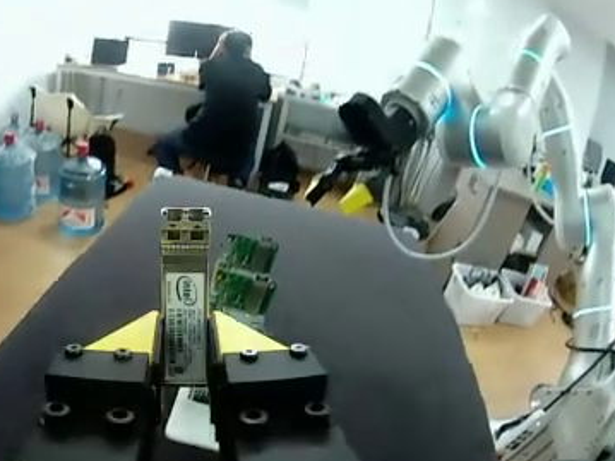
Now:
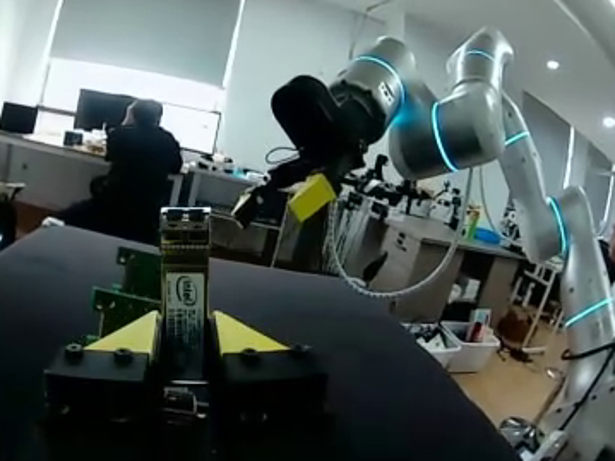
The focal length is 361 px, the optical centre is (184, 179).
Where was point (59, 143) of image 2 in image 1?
[152, 73]
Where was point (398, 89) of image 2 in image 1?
[444, 95]
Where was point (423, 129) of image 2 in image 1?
[463, 131]
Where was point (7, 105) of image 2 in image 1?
[98, 41]
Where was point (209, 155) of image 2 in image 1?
[297, 81]
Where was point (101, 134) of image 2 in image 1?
[194, 63]
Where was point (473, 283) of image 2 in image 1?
[536, 236]
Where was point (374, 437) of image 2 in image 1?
[383, 369]
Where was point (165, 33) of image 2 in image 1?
out of view
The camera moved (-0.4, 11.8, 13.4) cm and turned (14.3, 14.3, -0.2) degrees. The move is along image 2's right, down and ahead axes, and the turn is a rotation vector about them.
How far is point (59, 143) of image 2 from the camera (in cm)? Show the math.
In image 1: (152, 73)
Lens distortion: too large to triangulate
Depth by eye: about 257.0 cm
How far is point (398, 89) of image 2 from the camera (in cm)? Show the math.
In image 1: (444, 95)
Lens distortion: too large to triangulate
Depth by eye: about 40.3 cm
